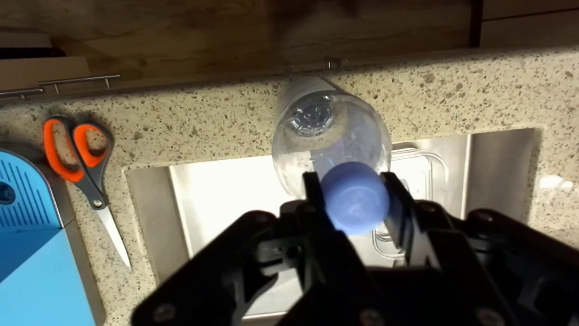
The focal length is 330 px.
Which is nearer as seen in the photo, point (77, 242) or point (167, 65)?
point (77, 242)

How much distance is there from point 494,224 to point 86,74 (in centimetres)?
132.2

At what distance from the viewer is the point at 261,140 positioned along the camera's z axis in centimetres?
39.6

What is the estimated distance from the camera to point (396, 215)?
0.471 feet

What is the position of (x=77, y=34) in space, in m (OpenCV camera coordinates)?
(-0.736, -0.445, 1.142)

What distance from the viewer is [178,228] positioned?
0.54m

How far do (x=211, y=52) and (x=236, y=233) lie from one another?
3.936ft

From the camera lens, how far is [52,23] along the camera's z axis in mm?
1125

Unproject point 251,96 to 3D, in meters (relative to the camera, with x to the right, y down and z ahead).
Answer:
(-0.046, -0.077, 0.379)

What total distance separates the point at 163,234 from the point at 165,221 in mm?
24

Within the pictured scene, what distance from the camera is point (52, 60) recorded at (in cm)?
100.7

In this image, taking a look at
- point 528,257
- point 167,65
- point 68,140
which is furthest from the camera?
point 167,65

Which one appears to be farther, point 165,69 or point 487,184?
point 165,69

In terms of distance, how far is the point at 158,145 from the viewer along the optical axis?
0.39 m

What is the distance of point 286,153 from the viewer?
0.745 ft

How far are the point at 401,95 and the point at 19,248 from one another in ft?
1.47

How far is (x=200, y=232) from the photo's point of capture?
578 mm
